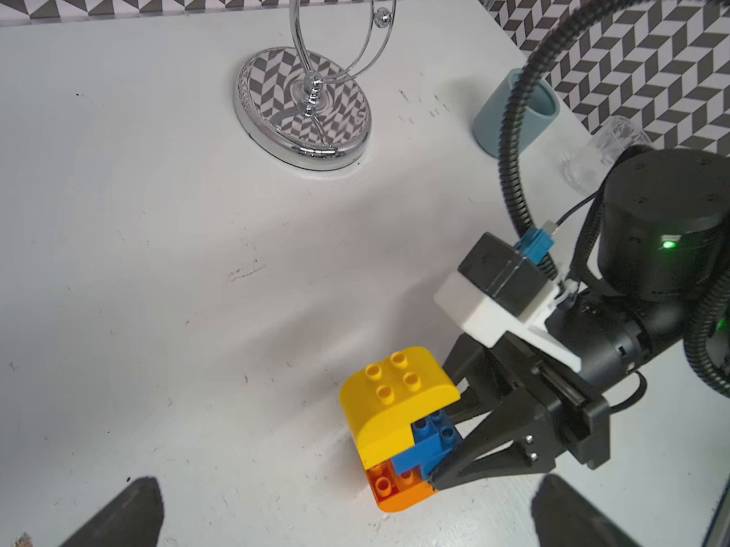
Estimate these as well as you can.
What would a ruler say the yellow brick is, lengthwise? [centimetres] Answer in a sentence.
I make the yellow brick about 6.0 cm.
